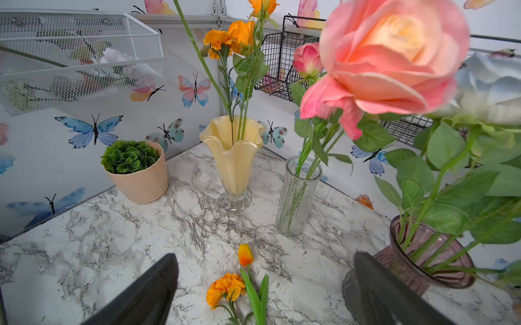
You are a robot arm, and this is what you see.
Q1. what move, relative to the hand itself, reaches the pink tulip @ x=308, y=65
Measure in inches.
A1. 3.5 inches right, 3.3 inches up and 13.3 inches forward, gripper frame.

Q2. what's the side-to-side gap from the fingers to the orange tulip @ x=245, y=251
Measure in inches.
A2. Something like 1.5 inches left.

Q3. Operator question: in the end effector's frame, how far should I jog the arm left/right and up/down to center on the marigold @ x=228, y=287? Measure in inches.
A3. The alignment correction needed for the marigold @ x=228, y=287 in the tool frame is 2.6 inches left and 10.7 inches down.

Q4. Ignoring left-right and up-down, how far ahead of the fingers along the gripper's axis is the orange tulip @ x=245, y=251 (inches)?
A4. It's 8.4 inches.

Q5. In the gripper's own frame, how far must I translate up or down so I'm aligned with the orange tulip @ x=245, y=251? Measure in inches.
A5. The gripper's vertical error to the orange tulip @ x=245, y=251, expressed in its own frame, is 10.1 inches down.

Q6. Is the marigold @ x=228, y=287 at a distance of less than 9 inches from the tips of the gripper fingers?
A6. no

